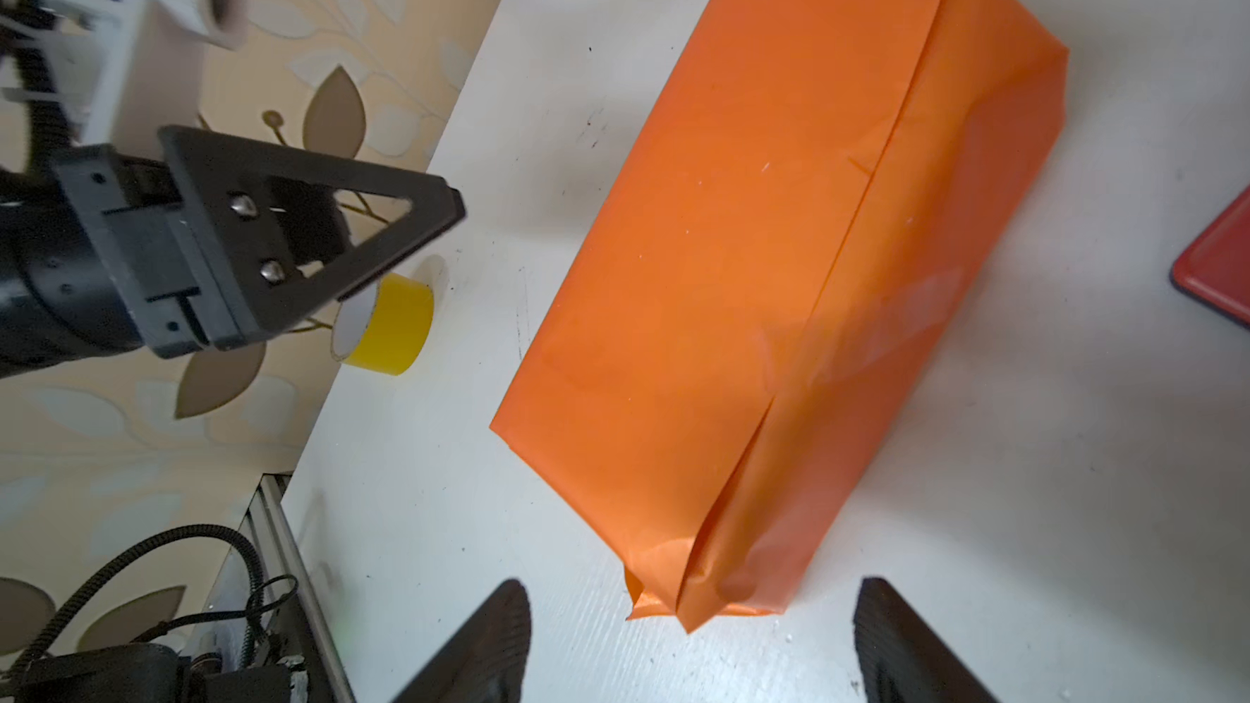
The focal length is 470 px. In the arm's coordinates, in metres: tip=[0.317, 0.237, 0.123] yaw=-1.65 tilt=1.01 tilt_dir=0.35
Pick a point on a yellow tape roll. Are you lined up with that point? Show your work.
Yellow tape roll: pixel (389, 322)
Spot straight below the gripper: (848, 582)
Offset right in the image: about -0.373 m
Offset up in the image: about 0.188 m
Image right, in the arm's axes = (cos(yaw), sin(yaw)) = (cos(-1.65), sin(-1.65)) = (-0.079, -0.997)
Image up, in the arm's axes = (-sin(yaw), cos(yaw)) = (0.997, -0.079)
Move = offset right * image right + offset up * image up = -0.373 * (-0.079, -0.997) + 0.188 * (0.997, -0.079) = (0.217, 0.357) m
Target = tip + move = (0.317, 0.237) + (0.217, 0.357) = (0.534, 0.594) m
Length of the move = sqrt(0.217^2 + 0.357^2) = 0.418 m
Lined up (within 0.02 m)? 0.418 >= 0.02, so no
